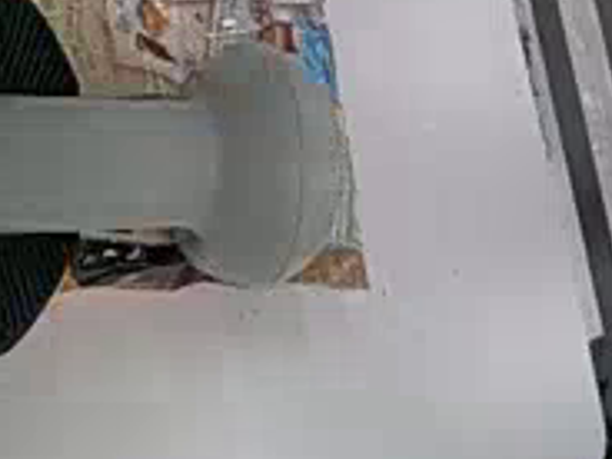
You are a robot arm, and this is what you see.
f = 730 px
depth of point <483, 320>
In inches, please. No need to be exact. 19 inches
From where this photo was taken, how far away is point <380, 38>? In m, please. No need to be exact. 0.45 meters
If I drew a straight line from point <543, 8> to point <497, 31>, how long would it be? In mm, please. 2563 millimeters
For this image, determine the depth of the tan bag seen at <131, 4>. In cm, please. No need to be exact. 28 centimeters
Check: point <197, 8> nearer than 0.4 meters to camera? Yes
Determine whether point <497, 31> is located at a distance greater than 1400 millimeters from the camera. No
